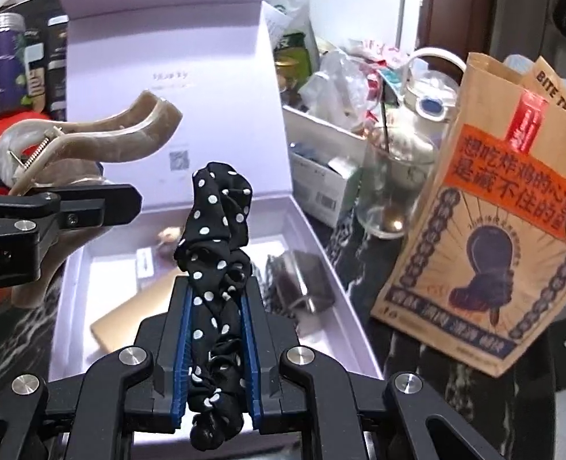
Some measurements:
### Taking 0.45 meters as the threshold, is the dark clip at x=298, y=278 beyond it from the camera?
No

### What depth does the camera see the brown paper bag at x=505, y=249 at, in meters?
0.224 meters

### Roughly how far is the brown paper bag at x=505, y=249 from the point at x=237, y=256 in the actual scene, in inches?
8.3 inches

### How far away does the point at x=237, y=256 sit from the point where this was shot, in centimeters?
11.5 centimeters

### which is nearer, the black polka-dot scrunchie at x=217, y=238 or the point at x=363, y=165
The black polka-dot scrunchie at x=217, y=238

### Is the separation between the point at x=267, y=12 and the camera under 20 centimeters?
No

